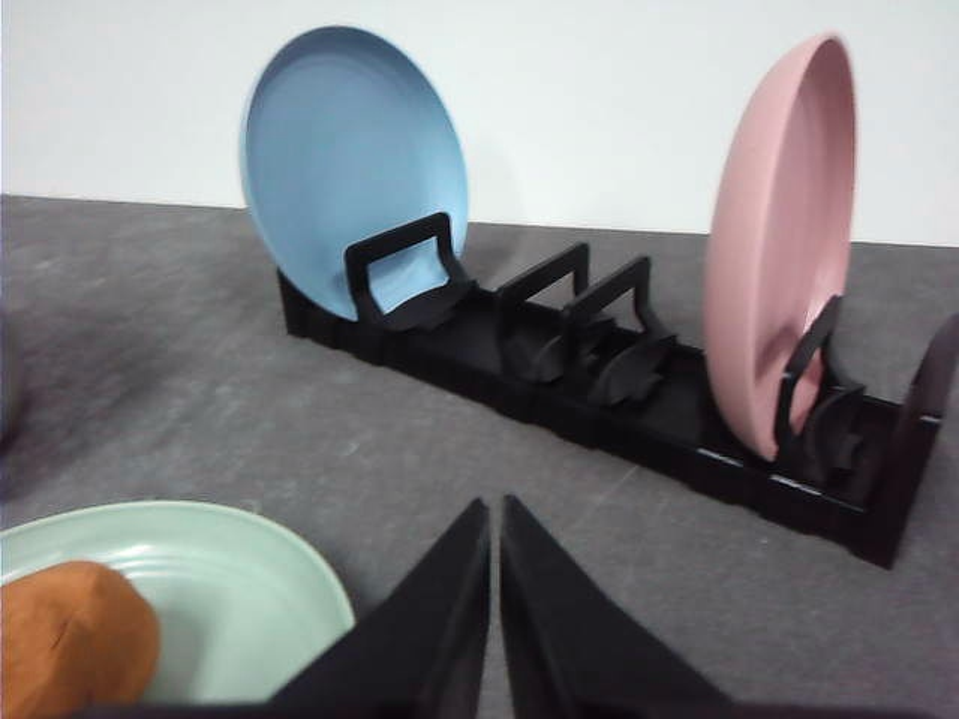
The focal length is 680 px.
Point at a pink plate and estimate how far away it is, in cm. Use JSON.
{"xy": [790, 238], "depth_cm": 38.2}
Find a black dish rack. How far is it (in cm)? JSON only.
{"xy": [621, 390], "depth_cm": 39.7}
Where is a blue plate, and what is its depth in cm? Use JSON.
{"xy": [351, 156], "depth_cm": 48.7}
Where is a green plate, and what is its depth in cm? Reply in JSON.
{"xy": [247, 602], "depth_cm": 27.4}
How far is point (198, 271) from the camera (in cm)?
60.6
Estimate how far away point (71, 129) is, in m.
0.780
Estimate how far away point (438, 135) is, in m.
0.527
